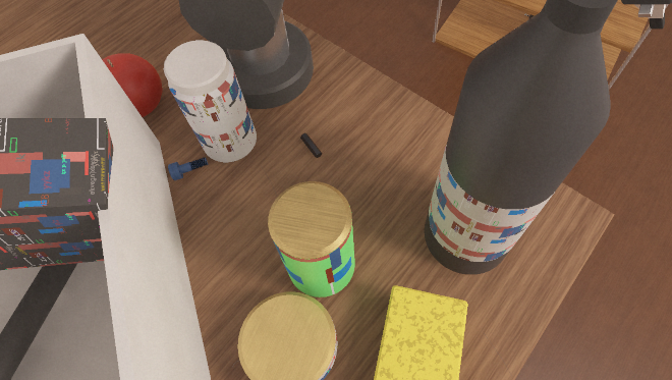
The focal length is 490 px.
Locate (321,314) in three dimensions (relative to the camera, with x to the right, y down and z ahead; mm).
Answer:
(-13, 109, 433)

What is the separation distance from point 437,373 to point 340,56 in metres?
0.391

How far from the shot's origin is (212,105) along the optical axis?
454 millimetres

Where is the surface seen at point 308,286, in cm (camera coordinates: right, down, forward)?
(-2.5, 8.7, 44.2)

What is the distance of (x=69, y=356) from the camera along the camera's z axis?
46.2cm

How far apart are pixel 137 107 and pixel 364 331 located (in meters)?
0.342

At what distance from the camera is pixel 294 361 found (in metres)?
0.416

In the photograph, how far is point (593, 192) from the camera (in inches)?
55.13

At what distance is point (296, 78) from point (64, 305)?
0.329m

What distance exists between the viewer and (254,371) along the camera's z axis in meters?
0.415

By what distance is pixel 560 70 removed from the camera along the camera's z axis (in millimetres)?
241

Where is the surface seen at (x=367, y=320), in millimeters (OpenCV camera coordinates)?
(30, 123, 462)

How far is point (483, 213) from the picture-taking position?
1.159ft

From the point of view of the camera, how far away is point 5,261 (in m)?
0.415

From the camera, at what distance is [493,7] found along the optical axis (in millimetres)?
1736

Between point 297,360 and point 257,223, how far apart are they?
154mm
